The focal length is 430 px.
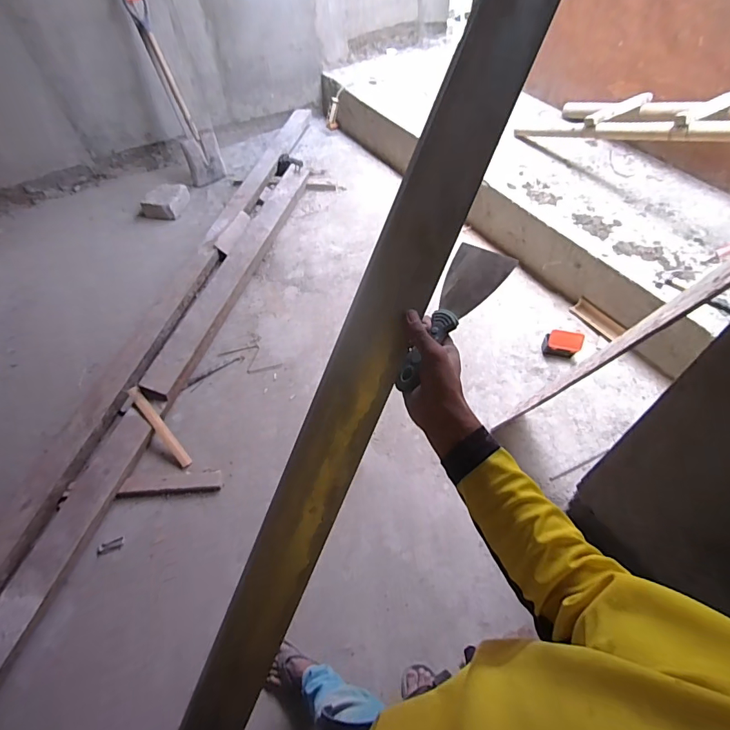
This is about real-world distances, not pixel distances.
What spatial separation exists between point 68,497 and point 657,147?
9.334 feet

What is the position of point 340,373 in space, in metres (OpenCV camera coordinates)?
(-0.028, 0.010, 0.473)

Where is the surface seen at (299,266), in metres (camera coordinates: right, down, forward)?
(-0.327, -0.493, 2.134)

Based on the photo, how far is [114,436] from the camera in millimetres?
1508

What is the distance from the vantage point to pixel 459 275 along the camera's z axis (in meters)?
0.512

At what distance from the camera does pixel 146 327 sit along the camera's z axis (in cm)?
181.5

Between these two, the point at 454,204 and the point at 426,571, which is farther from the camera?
the point at 426,571

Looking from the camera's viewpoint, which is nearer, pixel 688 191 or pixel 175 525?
pixel 175 525

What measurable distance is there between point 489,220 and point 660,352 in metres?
0.936

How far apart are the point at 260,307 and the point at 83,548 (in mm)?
1140

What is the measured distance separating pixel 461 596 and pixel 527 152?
2027mm

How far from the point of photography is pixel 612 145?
2098 millimetres

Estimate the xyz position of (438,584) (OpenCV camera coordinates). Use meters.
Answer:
(0.228, 0.685, 1.339)

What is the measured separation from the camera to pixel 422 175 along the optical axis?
1.445 feet

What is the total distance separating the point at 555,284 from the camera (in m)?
1.923

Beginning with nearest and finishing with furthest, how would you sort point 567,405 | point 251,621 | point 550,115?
point 251,621, point 567,405, point 550,115

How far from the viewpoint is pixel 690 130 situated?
1611 millimetres

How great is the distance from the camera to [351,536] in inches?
54.38

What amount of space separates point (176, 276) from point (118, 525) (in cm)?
105.0

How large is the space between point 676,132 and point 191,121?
232.7 cm

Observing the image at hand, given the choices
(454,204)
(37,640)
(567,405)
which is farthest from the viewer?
(567,405)

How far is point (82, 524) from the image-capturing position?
1.355 meters

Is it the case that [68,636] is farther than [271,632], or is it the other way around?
[68,636]
